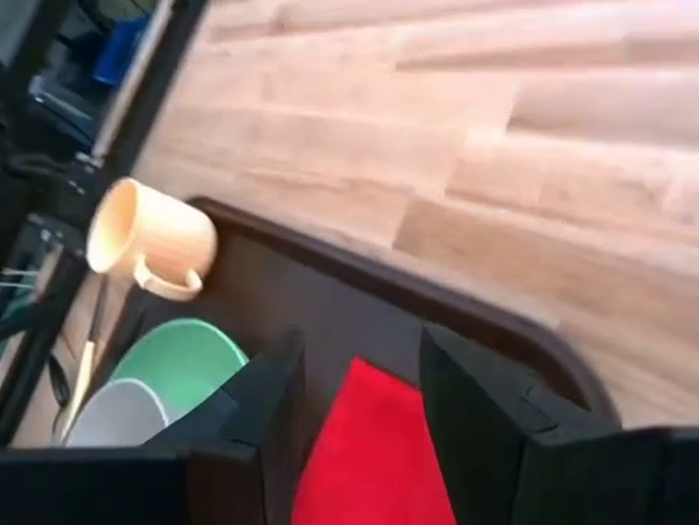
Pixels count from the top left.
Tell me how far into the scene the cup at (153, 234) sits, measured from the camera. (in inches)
around 15.4in
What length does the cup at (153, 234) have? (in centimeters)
around 11.6cm
